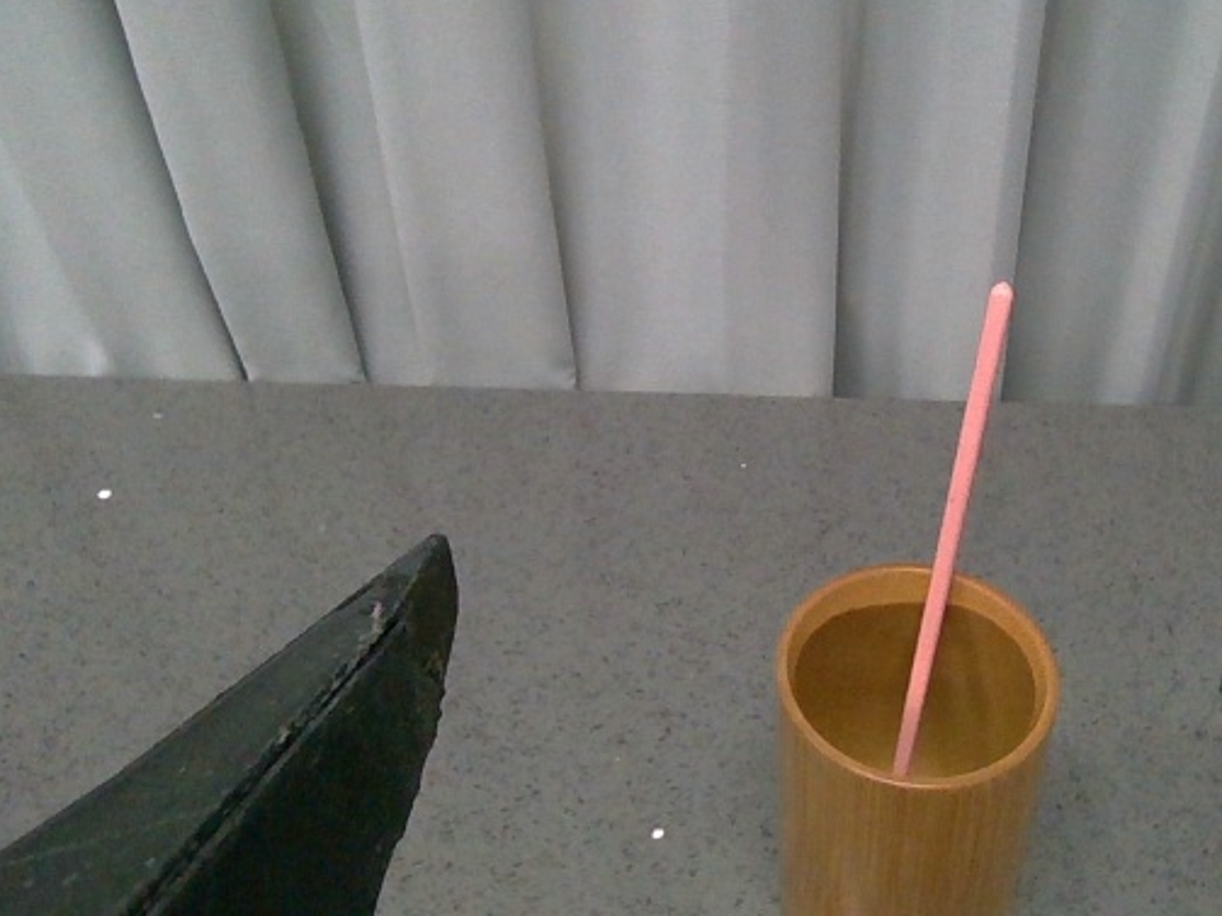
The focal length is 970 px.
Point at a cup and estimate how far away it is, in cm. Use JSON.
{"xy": [931, 841], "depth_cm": 26.5}
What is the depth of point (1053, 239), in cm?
61.4
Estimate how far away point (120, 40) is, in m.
0.537
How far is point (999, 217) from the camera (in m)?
0.570
